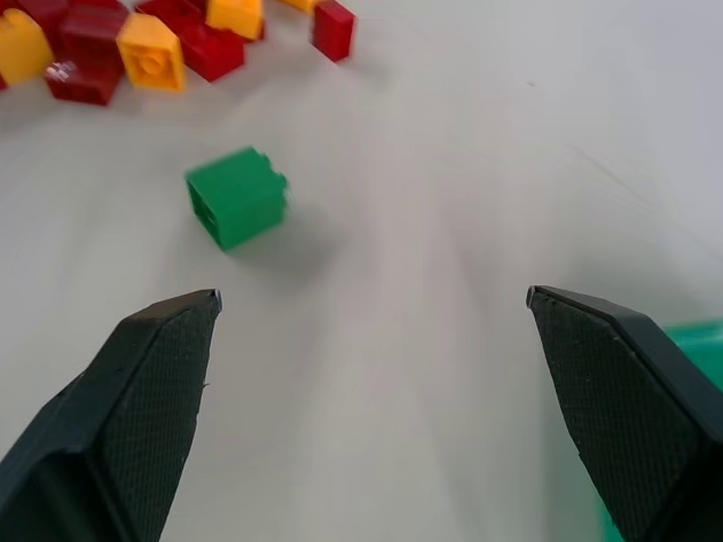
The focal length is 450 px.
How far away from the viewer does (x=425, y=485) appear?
0.591ft

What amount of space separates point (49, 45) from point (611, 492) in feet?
1.08

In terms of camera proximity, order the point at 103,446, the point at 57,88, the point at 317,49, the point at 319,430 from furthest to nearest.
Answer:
the point at 317,49 > the point at 57,88 > the point at 319,430 > the point at 103,446

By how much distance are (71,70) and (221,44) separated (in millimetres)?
85

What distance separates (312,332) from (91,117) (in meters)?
0.18

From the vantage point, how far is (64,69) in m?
0.25

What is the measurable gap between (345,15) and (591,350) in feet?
0.94

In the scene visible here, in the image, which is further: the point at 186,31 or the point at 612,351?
the point at 186,31

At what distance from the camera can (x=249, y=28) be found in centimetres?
27.9

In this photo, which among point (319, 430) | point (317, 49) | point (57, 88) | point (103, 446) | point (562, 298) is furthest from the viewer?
point (317, 49)

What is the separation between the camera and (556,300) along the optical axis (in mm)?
94

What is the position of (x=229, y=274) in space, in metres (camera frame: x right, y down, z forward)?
(-0.064, 0.002, 0.219)

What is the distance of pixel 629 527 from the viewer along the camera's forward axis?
0.225ft

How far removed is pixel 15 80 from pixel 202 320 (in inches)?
10.23

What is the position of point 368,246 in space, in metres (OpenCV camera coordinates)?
(0.003, -0.013, 0.240)

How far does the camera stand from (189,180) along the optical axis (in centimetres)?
20.5

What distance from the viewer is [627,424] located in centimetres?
6.9

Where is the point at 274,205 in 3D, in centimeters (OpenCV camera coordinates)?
(-4.2, -3.2, 21.9)

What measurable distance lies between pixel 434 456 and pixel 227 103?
0.758ft

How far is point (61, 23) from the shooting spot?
9.89 inches

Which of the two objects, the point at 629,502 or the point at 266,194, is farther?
the point at 266,194

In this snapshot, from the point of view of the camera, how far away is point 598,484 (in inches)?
3.00

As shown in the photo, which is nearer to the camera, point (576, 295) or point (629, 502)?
point (629, 502)
